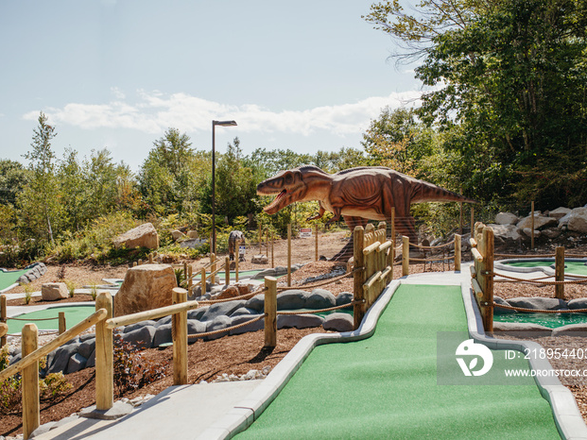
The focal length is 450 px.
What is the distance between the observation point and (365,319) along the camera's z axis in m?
5.99

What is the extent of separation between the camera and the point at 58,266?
22.3 metres

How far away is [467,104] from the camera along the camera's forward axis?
1711cm

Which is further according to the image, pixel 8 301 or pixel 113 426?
pixel 8 301

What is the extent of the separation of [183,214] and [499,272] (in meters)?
23.5

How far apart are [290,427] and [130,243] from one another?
72.5 feet

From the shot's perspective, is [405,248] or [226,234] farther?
[226,234]

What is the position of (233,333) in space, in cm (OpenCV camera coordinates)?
(-88, 165, 659)

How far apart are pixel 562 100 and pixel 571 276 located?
11804mm

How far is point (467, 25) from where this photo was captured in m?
17.1

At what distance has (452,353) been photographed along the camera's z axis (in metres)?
4.66

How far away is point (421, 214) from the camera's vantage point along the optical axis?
1964 cm

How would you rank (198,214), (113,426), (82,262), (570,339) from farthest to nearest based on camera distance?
(198,214) > (82,262) > (570,339) > (113,426)

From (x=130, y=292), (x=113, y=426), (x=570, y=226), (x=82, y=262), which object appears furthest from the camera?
(x=82, y=262)

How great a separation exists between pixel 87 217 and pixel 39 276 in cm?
1009

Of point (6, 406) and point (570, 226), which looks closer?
point (6, 406)

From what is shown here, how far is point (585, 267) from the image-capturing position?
11.1 meters

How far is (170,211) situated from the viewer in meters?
33.1

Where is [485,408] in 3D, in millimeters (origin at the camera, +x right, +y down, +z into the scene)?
(1358, 1336, 3242)

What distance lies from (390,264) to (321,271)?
3278mm

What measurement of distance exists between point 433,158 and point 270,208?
11.6 metres

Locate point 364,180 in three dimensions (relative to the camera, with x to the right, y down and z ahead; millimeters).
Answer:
(1891, -1047, 12175)

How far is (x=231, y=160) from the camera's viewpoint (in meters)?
30.3
